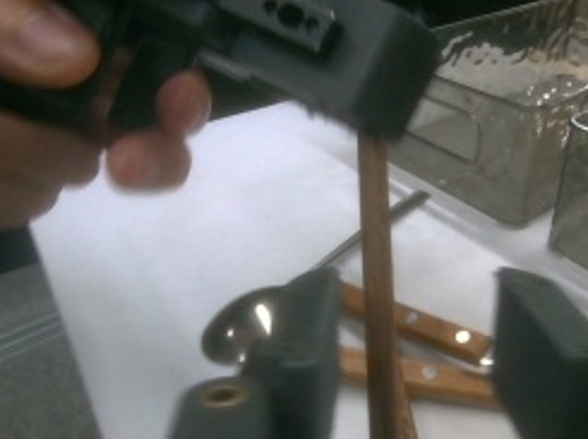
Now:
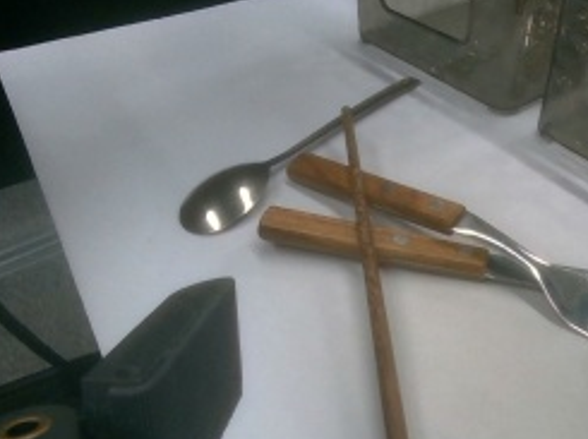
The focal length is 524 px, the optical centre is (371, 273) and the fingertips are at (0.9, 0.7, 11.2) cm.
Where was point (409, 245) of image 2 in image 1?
[438, 379]
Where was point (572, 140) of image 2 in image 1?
[582, 255]
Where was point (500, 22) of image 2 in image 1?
[509, 147]
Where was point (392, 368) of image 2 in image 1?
out of view
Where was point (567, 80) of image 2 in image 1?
[576, 201]
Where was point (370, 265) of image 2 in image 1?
[403, 403]
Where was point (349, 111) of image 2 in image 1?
[372, 238]
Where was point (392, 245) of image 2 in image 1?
[421, 379]
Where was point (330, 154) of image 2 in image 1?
[349, 277]
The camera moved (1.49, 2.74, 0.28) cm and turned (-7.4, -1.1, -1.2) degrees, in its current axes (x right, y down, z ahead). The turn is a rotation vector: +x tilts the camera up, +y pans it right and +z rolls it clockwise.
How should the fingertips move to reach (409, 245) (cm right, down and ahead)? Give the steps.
In image 1: (438, 379)
Lens distortion: small
With the camera's turn undone = (438, 379) rotated by (7.4, 1.1, 1.2) degrees = (445, 312)
Disparity in y = 312 - 245 = 67 px
Pixels from centre = 312 - 273 = 39 px
Depth = (focal length * move down - pixels from centre * move ahead) / disparity = (524 * 2.74 - 39 * 0.28) / 67 = (1435.76 - 10.92) / 67 = 1424.84 / 67 = 21.3 cm
Right of the camera = (x - centre x) * depth / focal length = (409 - 371) * 21.3 / 524 = 1.5 cm
Down from the camera = (y - centre y) * depth / focal length = (245 - 273) * 21.3 / 524 = -1.1 cm
Offset = (right, down, depth) - fingertips = (1.5, -1.1, 21.3) - (0.9, 0.7, 11.2) = (0.6, -1.8, 10.1) cm
Between the fingers? no
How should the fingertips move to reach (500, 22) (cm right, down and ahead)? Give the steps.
In image 1: (509, 147)
Lens distortion: small
With the camera's turn undone = (509, 147) rotated by (7.4, 1.1, 1.2) degrees = (529, 75)
Disparity in y = 75 - 22 = 53 px
Pixels from centre = 75 - 273 = -198 px
Depth = (focal length * move down - pixels from centre * move ahead) / disparity = (524 * 2.74 - (-198) * 0.28) / 53 = (1435.76 - (-55.44)) / 53 = 1491.2 / 53 = 28.1 cm
Right of the camera = (x - centre x) * depth / focal length = (500 - 371) * 28.1 / 524 = 6.9 cm
Down from the camera = (y - centre y) * depth / focal length = (22 - 273) * 28.1 / 524 = -13.5 cm
Offset = (right, down, depth) - fingertips = (6.9, -13.5, 28.1) - (0.9, 0.7, 11.2) = (6.0, -14.2, 16.9) cm
Between the fingers? no
